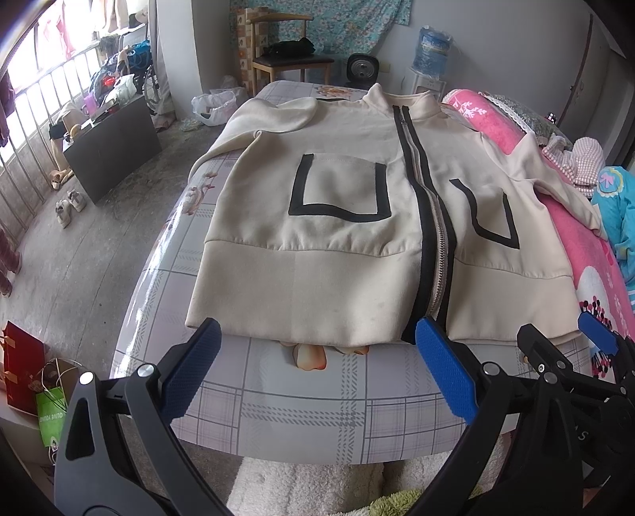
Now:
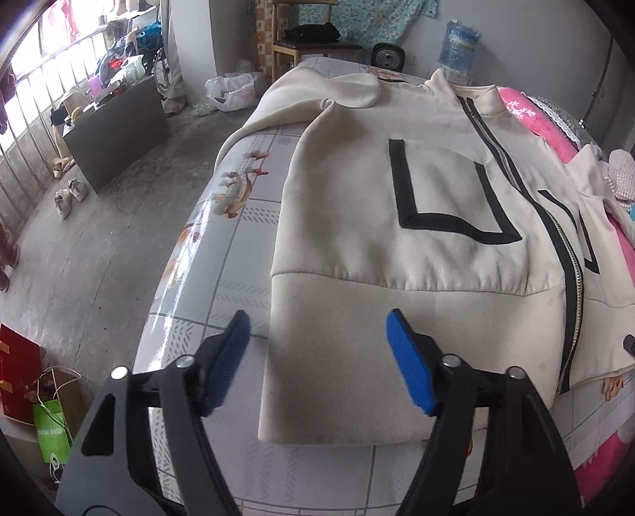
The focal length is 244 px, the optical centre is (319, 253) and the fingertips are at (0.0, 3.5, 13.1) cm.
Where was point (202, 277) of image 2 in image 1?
[170, 248]
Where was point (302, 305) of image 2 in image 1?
[214, 256]
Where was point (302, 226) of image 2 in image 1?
[222, 217]
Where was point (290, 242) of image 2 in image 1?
[214, 225]
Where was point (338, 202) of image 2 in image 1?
[251, 202]
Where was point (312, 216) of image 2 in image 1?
[230, 211]
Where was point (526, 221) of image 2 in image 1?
[403, 203]
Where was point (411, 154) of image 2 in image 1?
[315, 164]
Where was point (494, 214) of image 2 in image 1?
[377, 200]
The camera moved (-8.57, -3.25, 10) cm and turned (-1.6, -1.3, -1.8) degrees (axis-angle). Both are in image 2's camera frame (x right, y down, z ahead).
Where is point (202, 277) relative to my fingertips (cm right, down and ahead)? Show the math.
Match in image 1: (170, 248)
Lens distortion: too large to triangulate
Depth ≈ 13.6 cm
Right of the camera ≈ -7.1 cm
Down from the camera ≈ 1.5 cm
From the fingertips = (right, down, depth) − fingertips = (-7.1, 1.5, 13.6) − (0.0, 3.5, 13.1) = (-7.1, -2.0, 0.5) cm
Between the fingers? no
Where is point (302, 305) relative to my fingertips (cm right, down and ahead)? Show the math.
Match in image 1: (214, 256)
Lens distortion: too large to triangulate
Depth ≈ 12.0 cm
Right of the camera = (x − centre x) × depth ÷ focal length = (302 − 319) × 12.0 ÷ 244 = -0.8 cm
Down from the camera = (y − centre y) × depth ÷ focal length = (305 − 253) × 12.0 ÷ 244 = 2.6 cm
From the fingertips = (right, down, depth) − fingertips = (-0.8, 2.6, 12.0) − (0.0, 3.5, 13.1) = (-0.8, -0.9, -1.1) cm
Between the fingers? maybe
